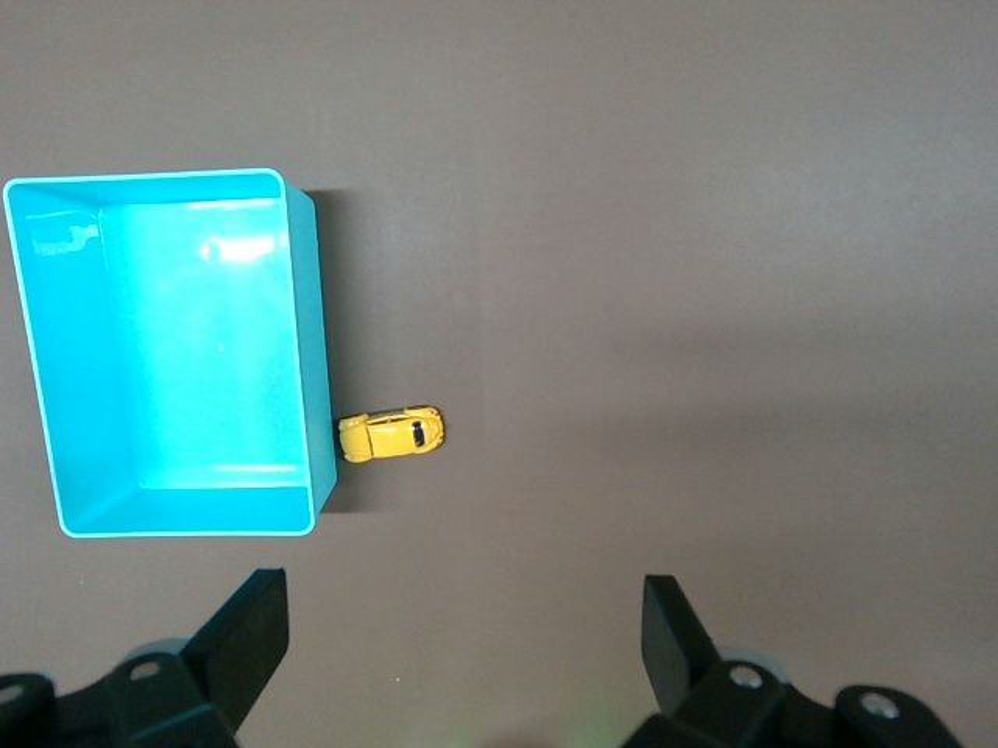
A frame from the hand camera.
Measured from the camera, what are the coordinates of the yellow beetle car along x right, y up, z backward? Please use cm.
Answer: (-9.2, -4.8, -59.9)
